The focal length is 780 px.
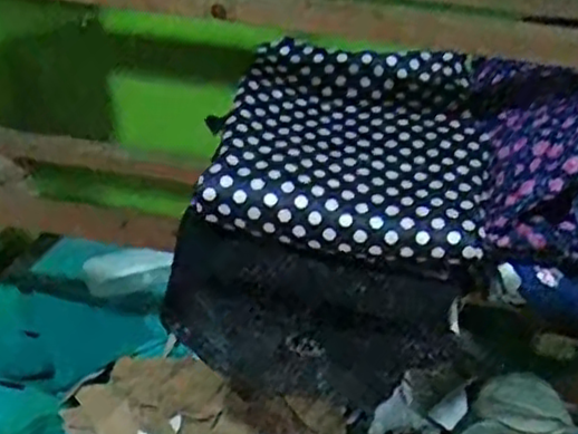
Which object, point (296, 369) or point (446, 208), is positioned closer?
point (446, 208)

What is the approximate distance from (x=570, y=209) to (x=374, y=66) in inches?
9.56

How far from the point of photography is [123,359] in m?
0.950

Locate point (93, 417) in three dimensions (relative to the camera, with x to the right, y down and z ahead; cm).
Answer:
(-21.5, 22.1, 85.7)

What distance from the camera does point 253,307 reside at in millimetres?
689

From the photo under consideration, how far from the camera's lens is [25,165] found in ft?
3.209

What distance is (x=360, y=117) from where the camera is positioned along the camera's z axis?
73.2 cm

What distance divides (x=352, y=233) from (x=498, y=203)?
0.123m

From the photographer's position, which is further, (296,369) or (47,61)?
(47,61)

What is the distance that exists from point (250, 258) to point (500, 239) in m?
0.206

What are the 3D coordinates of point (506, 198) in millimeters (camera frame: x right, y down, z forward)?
(176, -15, 631)

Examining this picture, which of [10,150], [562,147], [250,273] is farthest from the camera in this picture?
[10,150]

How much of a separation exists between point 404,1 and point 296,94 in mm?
137

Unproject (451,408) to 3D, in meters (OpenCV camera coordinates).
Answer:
(0.181, 0.214, 0.859)

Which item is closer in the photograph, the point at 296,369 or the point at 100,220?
the point at 296,369

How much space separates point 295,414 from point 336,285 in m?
0.260

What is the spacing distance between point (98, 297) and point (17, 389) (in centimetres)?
21.6

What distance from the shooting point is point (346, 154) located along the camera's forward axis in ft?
2.230

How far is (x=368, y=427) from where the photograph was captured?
875mm

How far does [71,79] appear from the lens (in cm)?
113.8

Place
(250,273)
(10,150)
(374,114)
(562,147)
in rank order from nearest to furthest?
(562,147) → (250,273) → (374,114) → (10,150)

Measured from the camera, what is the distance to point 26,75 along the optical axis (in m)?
1.155

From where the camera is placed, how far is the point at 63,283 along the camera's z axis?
44.42 inches
